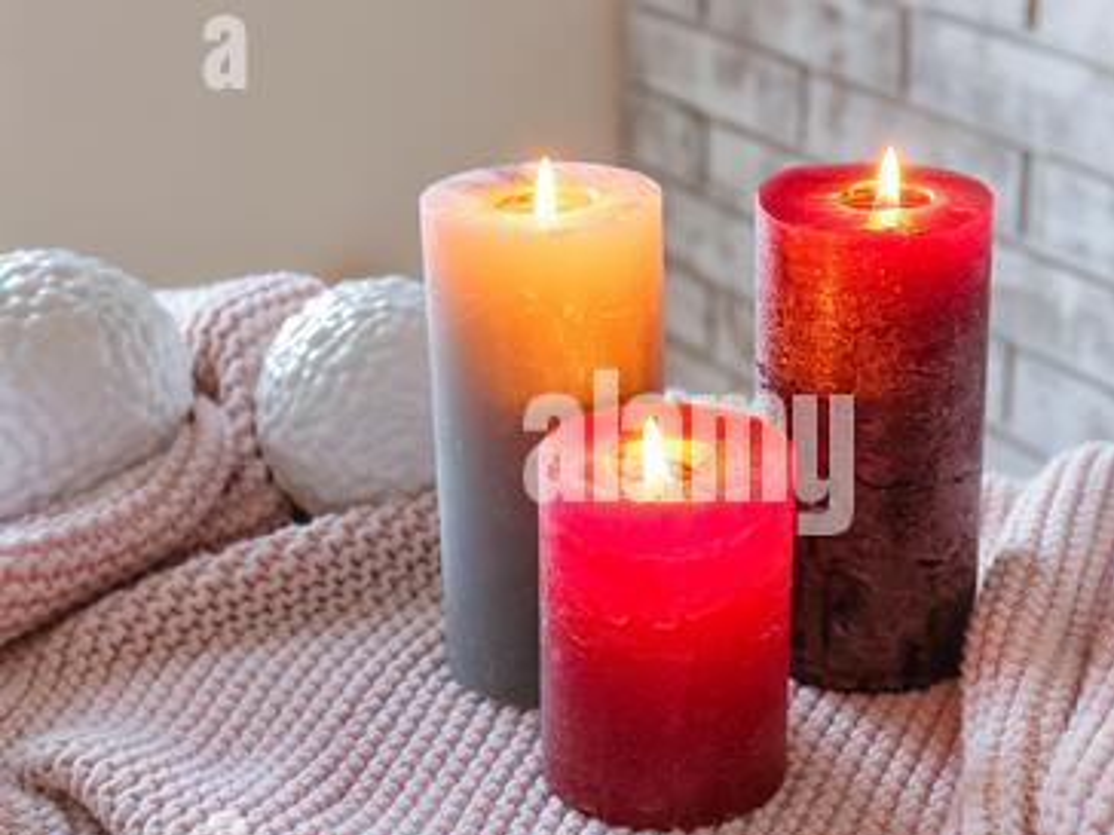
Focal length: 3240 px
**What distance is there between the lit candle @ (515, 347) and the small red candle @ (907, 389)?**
About 4.4 inches

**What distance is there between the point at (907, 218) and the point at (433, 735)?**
About 7.9 inches

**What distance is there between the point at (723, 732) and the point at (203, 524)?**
About 8.6 inches

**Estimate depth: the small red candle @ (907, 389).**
About 36.1 inches

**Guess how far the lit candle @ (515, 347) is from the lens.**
About 36.3 inches

